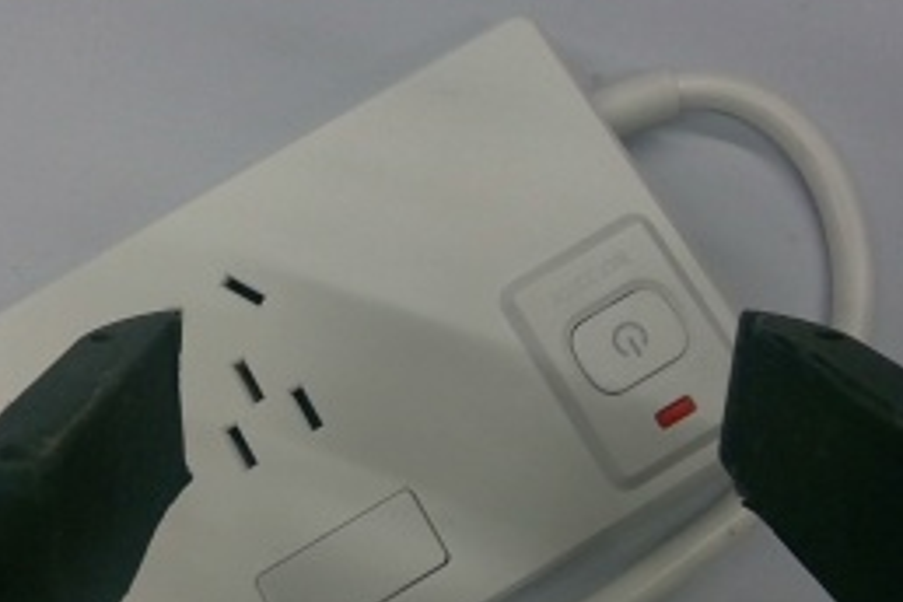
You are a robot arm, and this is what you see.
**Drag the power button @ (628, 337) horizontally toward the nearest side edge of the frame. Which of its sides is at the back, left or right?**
left

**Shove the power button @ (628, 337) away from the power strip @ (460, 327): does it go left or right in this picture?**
right

